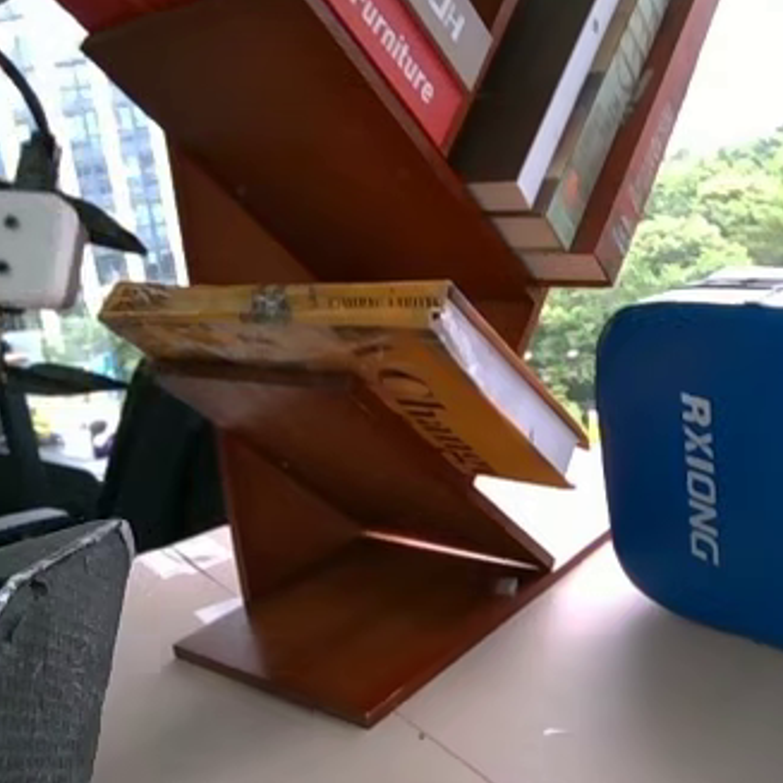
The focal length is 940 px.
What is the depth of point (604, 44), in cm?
45.1
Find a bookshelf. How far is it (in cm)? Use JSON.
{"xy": [341, 590], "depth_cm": 55.3}
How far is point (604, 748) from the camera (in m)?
0.39
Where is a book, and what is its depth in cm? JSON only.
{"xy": [322, 322], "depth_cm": 36.2}
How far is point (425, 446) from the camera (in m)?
0.45
